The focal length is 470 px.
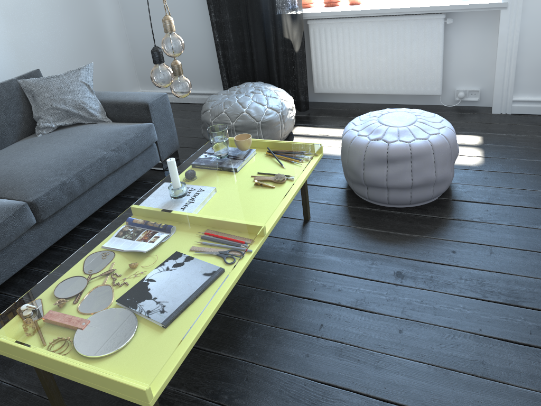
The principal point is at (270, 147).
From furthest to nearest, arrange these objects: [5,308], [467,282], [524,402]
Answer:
[5,308] > [467,282] > [524,402]

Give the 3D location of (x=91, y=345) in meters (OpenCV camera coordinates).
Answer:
(-3.92, 4.34, 10.18)

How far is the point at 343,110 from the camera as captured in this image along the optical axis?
372cm

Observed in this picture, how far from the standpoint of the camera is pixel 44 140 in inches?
109

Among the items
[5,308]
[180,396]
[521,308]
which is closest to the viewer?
[180,396]

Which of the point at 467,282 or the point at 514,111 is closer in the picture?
the point at 467,282

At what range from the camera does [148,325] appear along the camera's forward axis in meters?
10.4

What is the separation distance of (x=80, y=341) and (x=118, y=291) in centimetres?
127

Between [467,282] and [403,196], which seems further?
[403,196]

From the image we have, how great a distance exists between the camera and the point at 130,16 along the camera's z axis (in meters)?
4.22

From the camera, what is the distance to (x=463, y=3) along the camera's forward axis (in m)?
3.12

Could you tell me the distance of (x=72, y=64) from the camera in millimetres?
3765

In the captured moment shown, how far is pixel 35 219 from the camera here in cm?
218

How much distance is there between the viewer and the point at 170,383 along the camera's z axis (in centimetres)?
158

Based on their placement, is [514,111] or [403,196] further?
[514,111]

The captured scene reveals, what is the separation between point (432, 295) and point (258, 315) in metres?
0.68

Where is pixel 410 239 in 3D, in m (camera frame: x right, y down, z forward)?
(0.64, 0.42, 2.14)

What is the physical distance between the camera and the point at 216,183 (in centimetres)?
1184

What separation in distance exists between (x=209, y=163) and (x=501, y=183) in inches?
395

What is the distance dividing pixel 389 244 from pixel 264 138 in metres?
1.25

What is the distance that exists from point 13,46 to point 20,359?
8.61 ft

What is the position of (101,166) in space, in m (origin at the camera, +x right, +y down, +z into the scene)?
(-0.91, 0.10, 2.50)

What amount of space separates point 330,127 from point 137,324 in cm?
881
